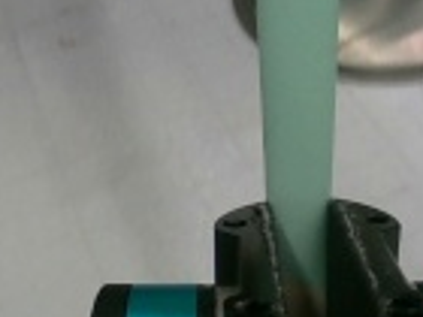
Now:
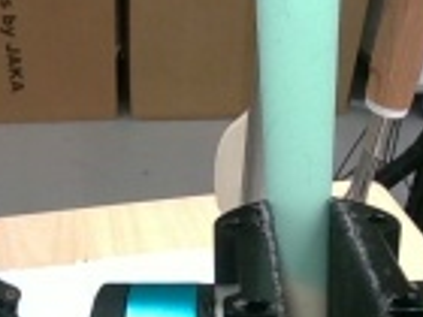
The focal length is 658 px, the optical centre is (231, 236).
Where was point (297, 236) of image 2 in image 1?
moved
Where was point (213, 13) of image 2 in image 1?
out of view
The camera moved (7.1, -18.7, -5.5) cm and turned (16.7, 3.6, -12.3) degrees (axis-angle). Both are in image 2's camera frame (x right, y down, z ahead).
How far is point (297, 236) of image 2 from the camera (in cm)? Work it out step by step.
In image 1: it moved, so can't triangulate
Depth ≈ 9.5 cm
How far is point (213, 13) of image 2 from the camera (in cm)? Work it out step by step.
In image 1: out of view, so can't triangulate
Depth ≈ 191.8 cm
